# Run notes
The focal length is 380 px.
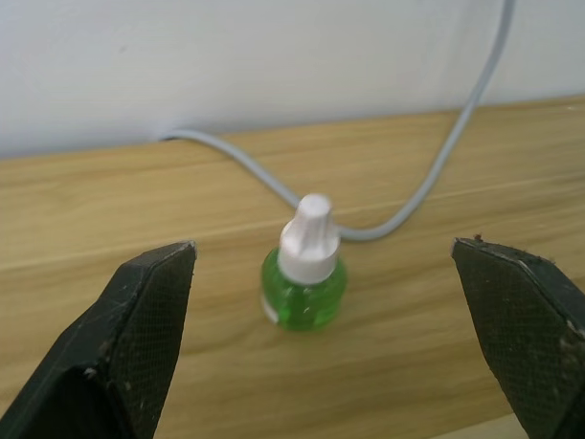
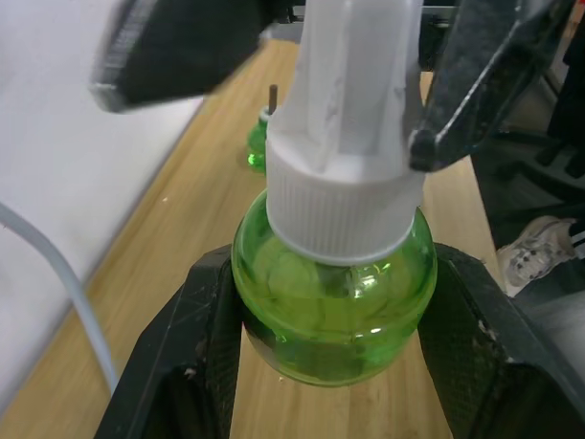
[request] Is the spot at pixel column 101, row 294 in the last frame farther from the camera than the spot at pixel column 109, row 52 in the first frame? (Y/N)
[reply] Y
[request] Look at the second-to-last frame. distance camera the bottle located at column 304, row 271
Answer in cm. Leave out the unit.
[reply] 14.4
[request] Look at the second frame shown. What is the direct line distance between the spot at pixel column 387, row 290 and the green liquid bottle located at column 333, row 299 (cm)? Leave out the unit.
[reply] 1.0
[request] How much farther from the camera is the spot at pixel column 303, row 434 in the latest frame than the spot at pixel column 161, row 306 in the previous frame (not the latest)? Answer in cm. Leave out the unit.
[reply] 13.4
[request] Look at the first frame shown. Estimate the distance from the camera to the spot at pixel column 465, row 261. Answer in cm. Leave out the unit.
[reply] 9.7
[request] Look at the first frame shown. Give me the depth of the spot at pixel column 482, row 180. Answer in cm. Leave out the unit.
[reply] 26.9
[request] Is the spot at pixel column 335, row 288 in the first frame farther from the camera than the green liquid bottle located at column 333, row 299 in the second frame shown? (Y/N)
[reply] Y
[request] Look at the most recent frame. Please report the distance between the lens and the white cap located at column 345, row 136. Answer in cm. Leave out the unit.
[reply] 5.2
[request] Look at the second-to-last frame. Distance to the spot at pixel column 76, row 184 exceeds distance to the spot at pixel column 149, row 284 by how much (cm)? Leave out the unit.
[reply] 18.2
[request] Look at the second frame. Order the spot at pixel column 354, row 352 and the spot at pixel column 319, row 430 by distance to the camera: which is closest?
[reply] spot at pixel column 354, row 352
